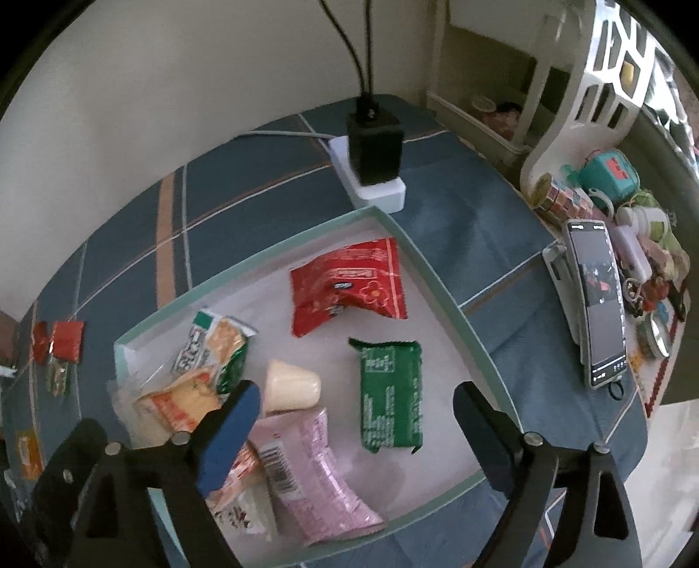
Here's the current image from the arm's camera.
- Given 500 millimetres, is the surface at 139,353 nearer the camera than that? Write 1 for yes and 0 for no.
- 1
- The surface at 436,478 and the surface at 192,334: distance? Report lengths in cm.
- about 21.9 centimetres
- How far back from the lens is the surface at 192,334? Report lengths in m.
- about 0.185 metres
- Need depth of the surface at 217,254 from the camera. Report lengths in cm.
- about 24.8 centimetres
